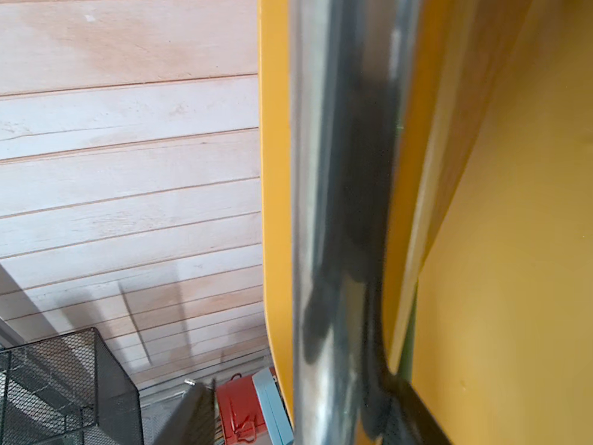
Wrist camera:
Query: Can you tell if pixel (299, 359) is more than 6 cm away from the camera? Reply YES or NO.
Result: YES
